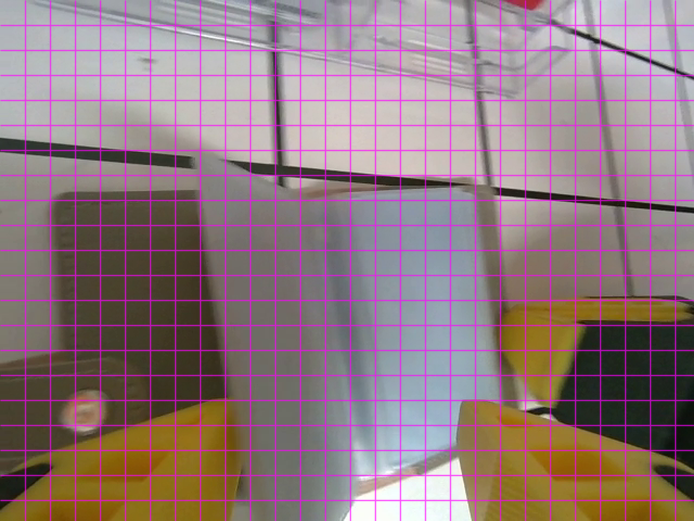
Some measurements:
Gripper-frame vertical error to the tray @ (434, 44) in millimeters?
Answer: 75 up
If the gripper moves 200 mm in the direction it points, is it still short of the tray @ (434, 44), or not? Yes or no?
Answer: No
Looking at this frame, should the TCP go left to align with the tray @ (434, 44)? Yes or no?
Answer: No
